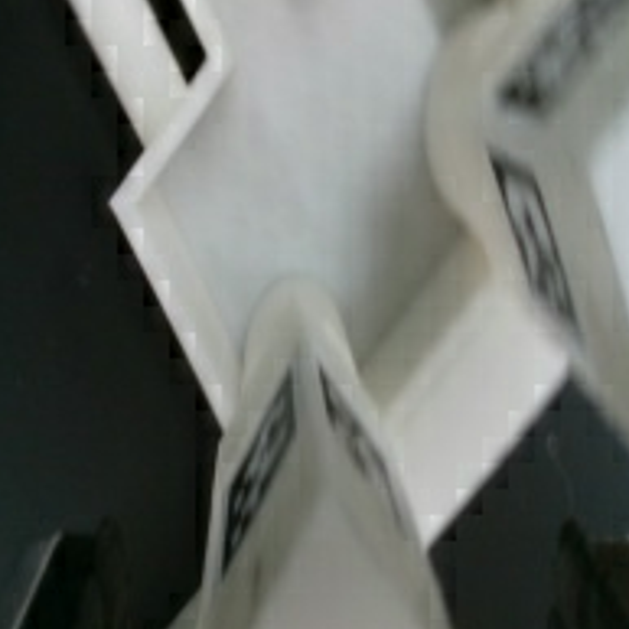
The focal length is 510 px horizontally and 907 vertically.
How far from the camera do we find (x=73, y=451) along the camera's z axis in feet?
0.526

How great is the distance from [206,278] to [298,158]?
34mm

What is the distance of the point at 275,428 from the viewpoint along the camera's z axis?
0.100 meters

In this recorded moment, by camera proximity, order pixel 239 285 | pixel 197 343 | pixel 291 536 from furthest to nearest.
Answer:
pixel 239 285, pixel 197 343, pixel 291 536

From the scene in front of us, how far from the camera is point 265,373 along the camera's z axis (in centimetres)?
12.5

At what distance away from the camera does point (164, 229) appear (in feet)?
0.466

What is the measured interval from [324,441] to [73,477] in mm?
112

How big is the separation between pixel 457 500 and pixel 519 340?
29mm

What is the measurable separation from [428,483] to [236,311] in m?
0.063

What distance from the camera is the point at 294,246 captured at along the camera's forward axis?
155mm

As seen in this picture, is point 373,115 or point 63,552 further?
point 373,115

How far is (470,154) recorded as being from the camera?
123 millimetres

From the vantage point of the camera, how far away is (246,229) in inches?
6.01

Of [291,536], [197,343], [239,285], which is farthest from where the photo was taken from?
[239,285]

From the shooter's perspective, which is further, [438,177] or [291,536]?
[438,177]

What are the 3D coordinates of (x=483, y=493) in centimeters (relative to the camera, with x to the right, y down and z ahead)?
(5.7, 3.4, 17.6)

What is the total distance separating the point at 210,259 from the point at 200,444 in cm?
3.5

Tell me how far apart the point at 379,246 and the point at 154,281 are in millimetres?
67

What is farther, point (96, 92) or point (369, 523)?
point (96, 92)

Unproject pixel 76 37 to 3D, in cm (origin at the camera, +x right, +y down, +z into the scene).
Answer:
(-6.6, -4.3, 14.2)

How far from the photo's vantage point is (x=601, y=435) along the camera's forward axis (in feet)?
0.579

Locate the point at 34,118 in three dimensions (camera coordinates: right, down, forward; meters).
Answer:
(-0.079, -0.031, 0.144)

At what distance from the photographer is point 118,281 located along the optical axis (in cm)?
15.3
